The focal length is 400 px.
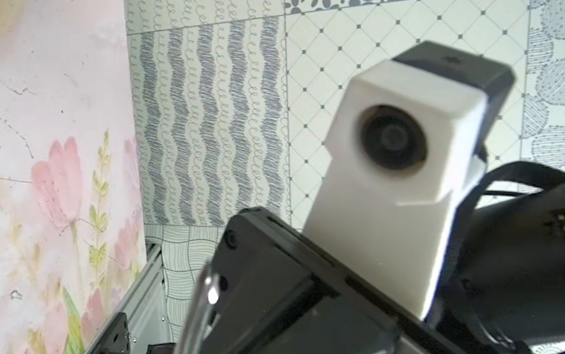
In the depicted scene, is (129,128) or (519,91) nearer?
(129,128)

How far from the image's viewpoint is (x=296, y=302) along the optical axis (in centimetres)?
15.0

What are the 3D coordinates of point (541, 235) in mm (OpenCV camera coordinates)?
(100, 21, 203)

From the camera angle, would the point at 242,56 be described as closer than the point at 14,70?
No

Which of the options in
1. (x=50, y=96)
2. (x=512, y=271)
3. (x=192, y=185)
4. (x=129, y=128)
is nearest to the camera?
(x=512, y=271)

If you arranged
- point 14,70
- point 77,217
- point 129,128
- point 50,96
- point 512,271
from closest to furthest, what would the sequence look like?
point 512,271 < point 14,70 < point 50,96 < point 77,217 < point 129,128

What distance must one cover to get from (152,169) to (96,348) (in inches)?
13.56

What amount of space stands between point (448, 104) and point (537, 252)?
4.13 inches

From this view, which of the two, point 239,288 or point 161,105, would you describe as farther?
point 161,105

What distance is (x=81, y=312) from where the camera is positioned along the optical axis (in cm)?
47.5

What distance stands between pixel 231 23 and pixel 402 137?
62.7 centimetres

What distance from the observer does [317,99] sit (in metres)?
0.730

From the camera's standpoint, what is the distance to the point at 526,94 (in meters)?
0.724

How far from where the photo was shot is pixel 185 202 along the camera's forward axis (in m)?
0.781

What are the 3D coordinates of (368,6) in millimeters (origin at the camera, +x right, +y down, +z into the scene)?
(125, -254, 694)

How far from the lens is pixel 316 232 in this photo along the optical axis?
182mm

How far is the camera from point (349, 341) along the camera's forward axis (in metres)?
0.140

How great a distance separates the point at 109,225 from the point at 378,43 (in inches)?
19.75

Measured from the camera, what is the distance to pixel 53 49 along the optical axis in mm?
407

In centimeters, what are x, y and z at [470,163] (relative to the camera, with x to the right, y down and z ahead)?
(5.2, -0.4, 14.1)

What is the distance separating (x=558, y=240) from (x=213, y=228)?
643mm

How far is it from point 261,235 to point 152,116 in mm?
632

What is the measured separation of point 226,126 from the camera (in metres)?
0.743
